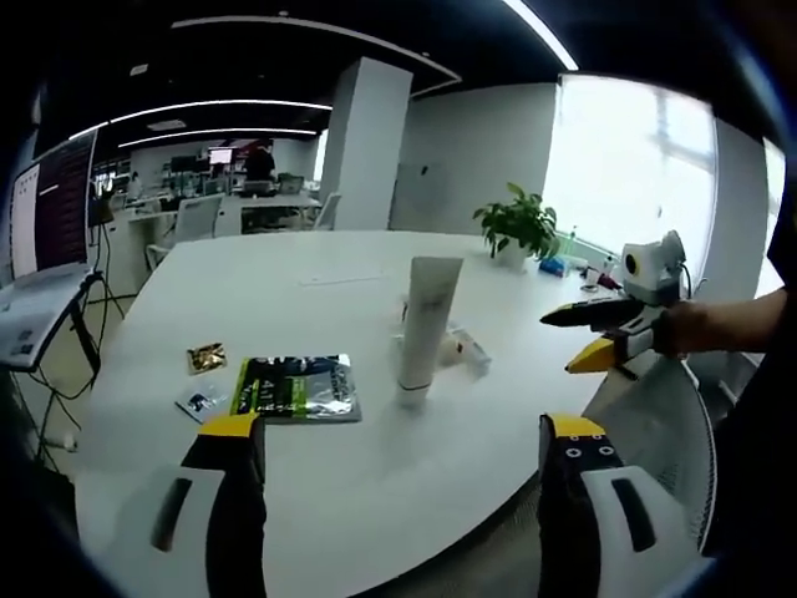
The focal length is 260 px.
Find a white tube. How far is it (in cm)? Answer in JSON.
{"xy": [424, 327], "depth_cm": 26.5}
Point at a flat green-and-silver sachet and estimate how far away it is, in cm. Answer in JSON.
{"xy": [295, 389], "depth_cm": 29.9}
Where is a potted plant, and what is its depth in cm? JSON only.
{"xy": [516, 227], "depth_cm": 97.4}
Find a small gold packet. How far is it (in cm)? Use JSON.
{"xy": [206, 360], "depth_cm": 30.2}
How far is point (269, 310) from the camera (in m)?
0.465
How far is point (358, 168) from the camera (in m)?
2.792
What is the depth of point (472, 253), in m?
1.178
